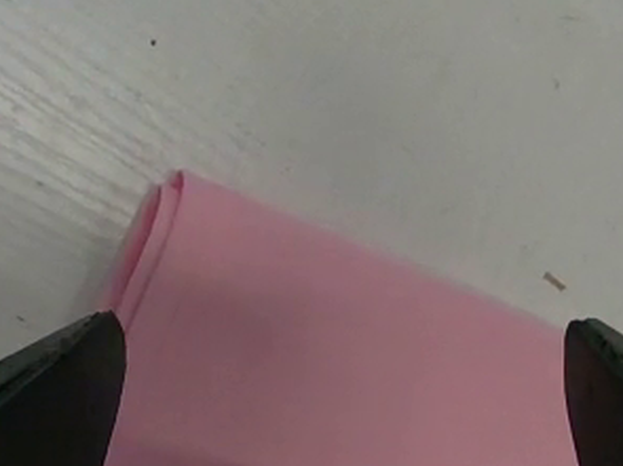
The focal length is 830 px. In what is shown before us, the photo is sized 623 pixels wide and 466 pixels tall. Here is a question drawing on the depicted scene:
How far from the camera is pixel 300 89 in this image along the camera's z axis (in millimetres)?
250

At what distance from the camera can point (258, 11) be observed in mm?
245

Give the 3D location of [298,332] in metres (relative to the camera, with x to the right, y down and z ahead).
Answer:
(-0.003, 0.030, 0.254)

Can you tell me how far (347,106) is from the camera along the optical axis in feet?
0.84

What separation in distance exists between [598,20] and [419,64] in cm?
7.5

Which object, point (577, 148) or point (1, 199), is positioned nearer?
point (1, 199)

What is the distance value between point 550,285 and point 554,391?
0.04 metres

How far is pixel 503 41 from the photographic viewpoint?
0.27 metres

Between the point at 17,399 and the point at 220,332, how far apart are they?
13.7 cm

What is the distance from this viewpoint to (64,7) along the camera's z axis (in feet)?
0.74

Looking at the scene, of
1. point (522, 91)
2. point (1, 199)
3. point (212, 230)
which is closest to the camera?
point (1, 199)

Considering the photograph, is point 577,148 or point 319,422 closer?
point 319,422

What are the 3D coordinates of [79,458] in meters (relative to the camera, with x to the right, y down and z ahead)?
(-0.035, 0.035, 0.130)

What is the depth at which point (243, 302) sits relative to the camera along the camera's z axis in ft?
0.81

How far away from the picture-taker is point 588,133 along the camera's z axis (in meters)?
0.29

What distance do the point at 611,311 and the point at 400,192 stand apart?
97 mm

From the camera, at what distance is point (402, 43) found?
0.26m

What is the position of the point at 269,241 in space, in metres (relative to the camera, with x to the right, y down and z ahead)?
(-0.012, 0.003, 0.249)

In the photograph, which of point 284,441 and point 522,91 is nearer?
point 284,441

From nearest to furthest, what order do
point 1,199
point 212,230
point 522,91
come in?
point 1,199 < point 212,230 < point 522,91

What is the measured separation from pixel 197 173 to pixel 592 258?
145mm

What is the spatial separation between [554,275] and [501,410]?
50 millimetres

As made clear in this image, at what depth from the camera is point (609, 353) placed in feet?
0.39
